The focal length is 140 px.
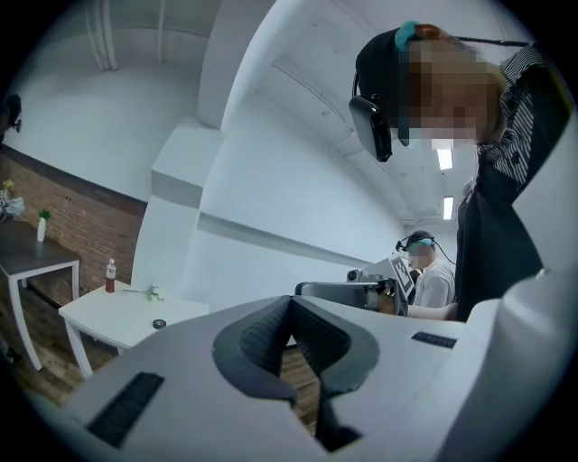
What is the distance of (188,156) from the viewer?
76.4 cm

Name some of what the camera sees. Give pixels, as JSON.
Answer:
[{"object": "head rig", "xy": [417, 241]}]

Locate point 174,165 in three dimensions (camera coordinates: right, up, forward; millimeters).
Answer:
(-787, 452, 719)

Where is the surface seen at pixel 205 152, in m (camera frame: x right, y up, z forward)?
(-0.617, 0.584, 0.828)

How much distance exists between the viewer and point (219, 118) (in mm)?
767

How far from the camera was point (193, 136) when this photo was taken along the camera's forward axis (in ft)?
2.535

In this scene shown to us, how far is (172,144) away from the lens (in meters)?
0.698

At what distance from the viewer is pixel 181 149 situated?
2.402 feet

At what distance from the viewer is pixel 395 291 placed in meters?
0.146

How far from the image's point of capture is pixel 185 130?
0.735 meters

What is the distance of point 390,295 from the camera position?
14.7cm
